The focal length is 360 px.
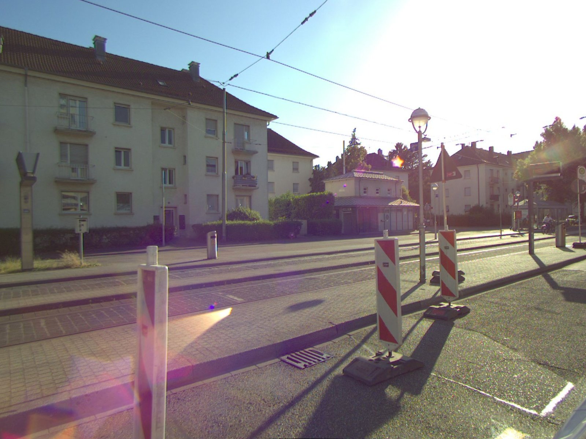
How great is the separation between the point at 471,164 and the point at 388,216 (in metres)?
33.9

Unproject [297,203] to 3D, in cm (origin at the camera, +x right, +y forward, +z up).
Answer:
(45, 3422, 141)

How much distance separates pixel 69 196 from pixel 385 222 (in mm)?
26354

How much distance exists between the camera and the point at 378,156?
76.9m

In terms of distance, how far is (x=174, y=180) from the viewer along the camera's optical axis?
2754 centimetres

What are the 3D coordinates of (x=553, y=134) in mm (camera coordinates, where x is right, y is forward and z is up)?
(36691, 49881, 11629)

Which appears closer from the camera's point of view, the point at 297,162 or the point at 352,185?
the point at 352,185

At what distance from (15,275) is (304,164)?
43315 mm

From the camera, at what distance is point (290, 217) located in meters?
28.9

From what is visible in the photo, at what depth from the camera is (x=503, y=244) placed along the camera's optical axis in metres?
18.6

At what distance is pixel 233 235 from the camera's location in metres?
24.9

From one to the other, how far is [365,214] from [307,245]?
1685cm

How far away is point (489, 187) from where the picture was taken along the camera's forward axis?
59.4 meters

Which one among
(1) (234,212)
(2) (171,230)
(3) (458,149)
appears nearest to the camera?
(2) (171,230)

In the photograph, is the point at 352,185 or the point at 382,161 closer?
the point at 352,185

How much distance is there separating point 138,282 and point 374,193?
31362 millimetres

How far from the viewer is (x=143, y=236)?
25502 millimetres

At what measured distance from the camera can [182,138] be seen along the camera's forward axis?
27.9 metres

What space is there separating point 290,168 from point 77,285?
1668 inches

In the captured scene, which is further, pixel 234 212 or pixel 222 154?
pixel 234 212

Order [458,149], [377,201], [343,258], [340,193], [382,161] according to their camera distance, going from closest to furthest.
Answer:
[343,258], [377,201], [340,193], [458,149], [382,161]

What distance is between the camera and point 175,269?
12109 mm

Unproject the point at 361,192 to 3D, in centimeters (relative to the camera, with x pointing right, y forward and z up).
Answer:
(684, 3618, 262)
